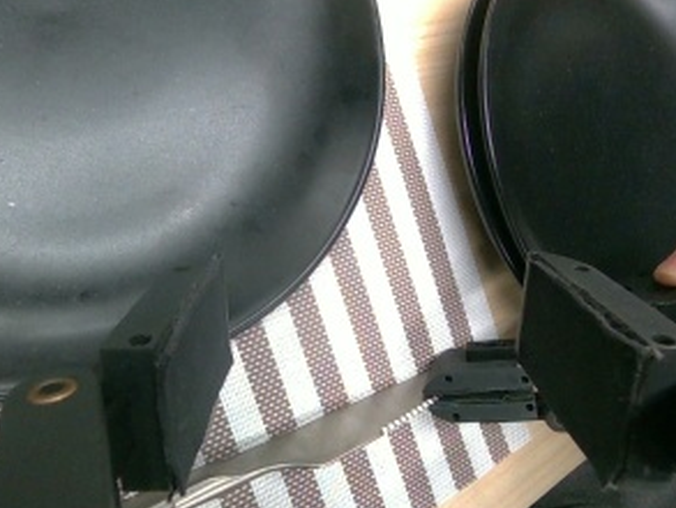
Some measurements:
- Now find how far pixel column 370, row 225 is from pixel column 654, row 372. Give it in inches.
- ~5.6 inches
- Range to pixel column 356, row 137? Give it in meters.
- ~0.175 meters
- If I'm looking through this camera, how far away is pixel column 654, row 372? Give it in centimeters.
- ~6.9 centimeters
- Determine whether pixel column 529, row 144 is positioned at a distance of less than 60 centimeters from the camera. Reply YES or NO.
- YES
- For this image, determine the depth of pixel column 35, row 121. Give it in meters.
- ~0.143 meters
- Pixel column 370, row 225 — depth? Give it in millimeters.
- ~205 millimeters
